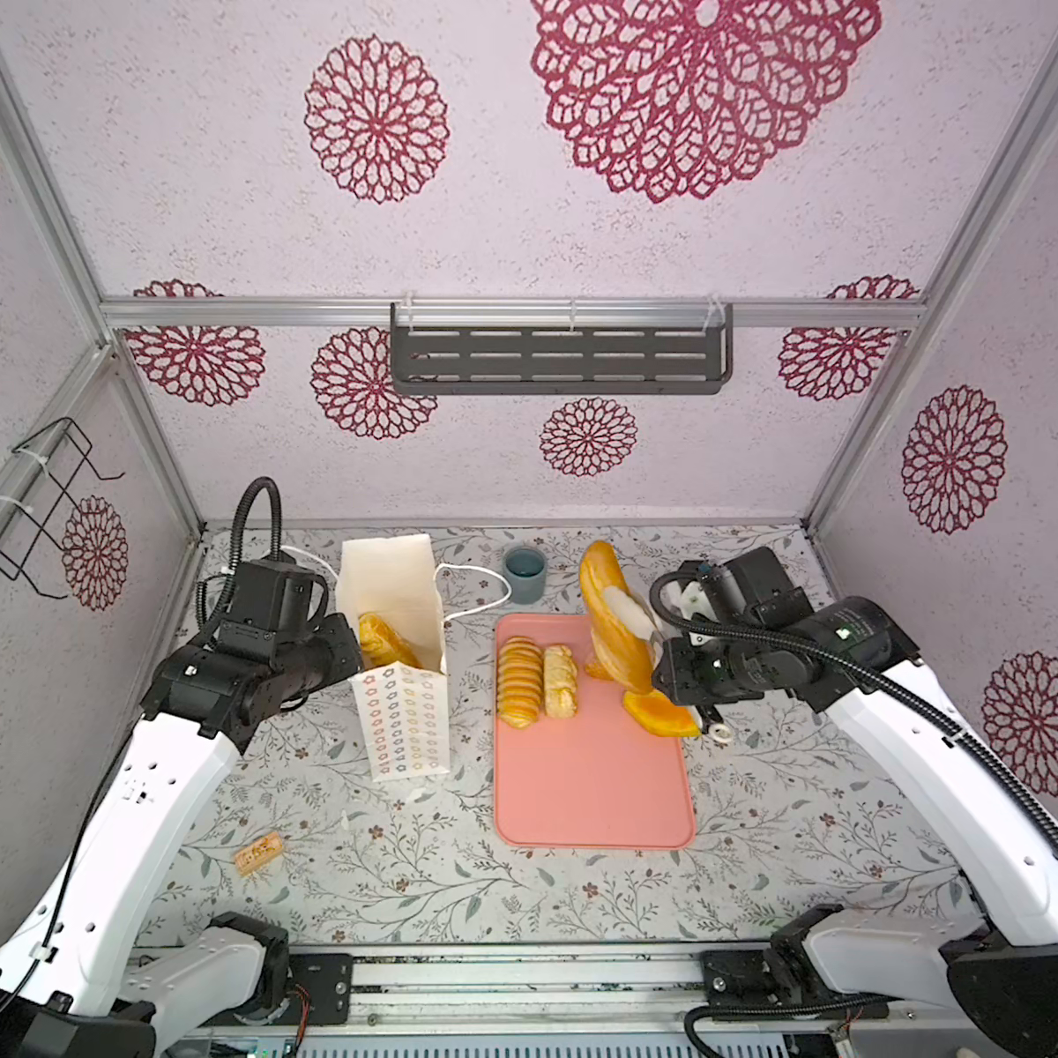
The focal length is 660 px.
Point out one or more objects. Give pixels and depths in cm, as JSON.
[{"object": "pink tray mat", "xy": [591, 777], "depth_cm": 89.7}, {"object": "small wooden block", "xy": [270, 847], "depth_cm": 84.6}]
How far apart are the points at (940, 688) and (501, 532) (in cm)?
84.5
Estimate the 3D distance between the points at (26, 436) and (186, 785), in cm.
60.3
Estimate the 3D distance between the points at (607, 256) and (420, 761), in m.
0.746
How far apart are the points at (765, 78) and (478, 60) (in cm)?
33.1
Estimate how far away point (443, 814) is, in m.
0.889
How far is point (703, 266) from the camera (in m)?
0.919
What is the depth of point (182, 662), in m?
0.497
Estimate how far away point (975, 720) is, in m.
0.894
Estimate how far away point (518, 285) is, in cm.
93.7
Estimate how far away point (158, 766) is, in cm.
45.1
